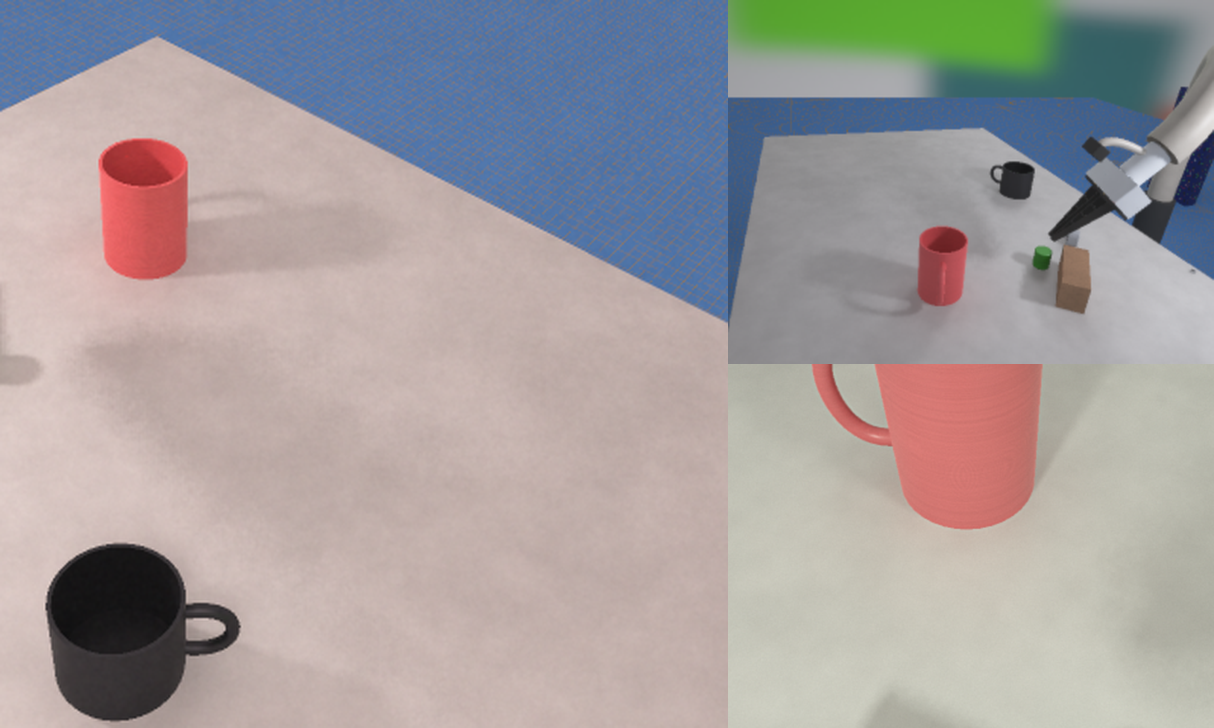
For pixel 1177,485 and the mug located at 950,404, how much farther from the camera is the first?
About 8.2 cm.
Need to know the nearer one: pixel 771,496 or pixel 854,617.
Pixel 854,617.
how far is it the mug located at 950,404 to pixel 1177,485
About 15.9 cm.
distance from camera to pixel 917,424?
About 26.4 cm.
does the camera sit more than 40 cm from pixel 735,666
True or false?
False.
Guess how far pixel 943,562 is from the lens.
About 30.4 cm.
How far is pixel 1039,715 from where the picture was taken?
About 24.9 cm.
